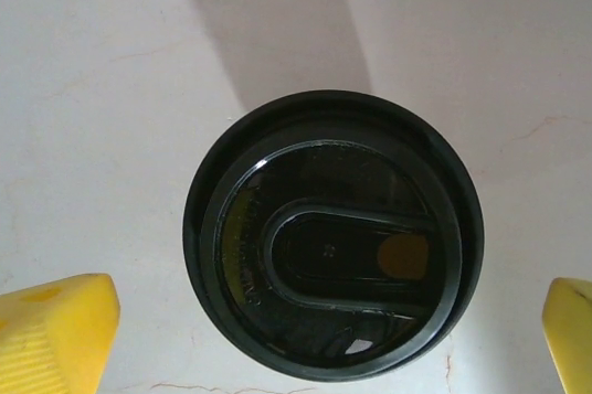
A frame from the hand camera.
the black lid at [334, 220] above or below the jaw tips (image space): above
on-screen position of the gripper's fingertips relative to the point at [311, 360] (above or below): above
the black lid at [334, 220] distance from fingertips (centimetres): 2.6
